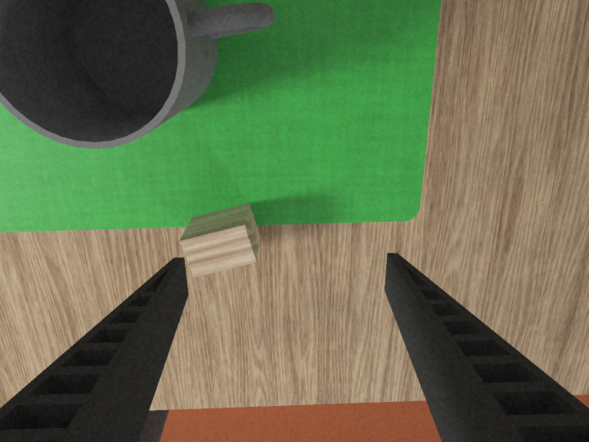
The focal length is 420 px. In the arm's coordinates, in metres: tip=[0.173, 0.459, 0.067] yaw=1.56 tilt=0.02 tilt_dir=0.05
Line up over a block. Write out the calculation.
Block: at (221, 241)
Going straight down, the gripper lands at: (284, 168)
Error right in the image ≈ -0.040 m
Error up in the image ≈ -0.034 m
Image right, in the arm's axes = (cos(yaw), sin(yaw)) = (cos(1.56), sin(1.56)) = (0.011, 1.000)
Image up, in the arm's axes = (-sin(yaw), cos(yaw)) = (-1.000, 0.011)
Move = error right × image right + error up × image up = -0.040 × (0.011, 1.000) + (-0.034) × (-1.000, 0.011) = (0.034, -0.040) m
New position = tip + move = (0.173, 0.459) + (0.034, -0.040) = (0.207, 0.419) m
Length of the move = √(0.034² + (-0.040)²) = 0.052 m
Lined up before the move (within 0.02 m)? 0.052 ≥ 0.02, so no
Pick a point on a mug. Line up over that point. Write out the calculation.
Mug: at (111, 63)
Going straight down, the gripper lands at: (284, 168)
Error right in the image ≈ -0.103 m
Error up in the image ≈ 0.068 m
Image right, in the arm's axes = (cos(yaw), sin(yaw)) = (cos(1.56), sin(1.56)) = (0.011, 1.000)
Image up, in the arm's axes = (-sin(yaw), cos(yaw)) = (-1.000, 0.011)
Move = error right × image right + error up × image up = -0.103 × (0.011, 1.000) + 0.068 × (-1.000, 0.011) = (-0.069, -0.102) m
New position = tip + move = (0.173, 0.459) + (-0.069, -0.102) = (0.104, 0.357) m
Length of the move = √((-0.069)² + (-0.102)²) = 0.123 m
Lined up before the move (within 0.02 m)? 0.123 ≥ 0.02, so no
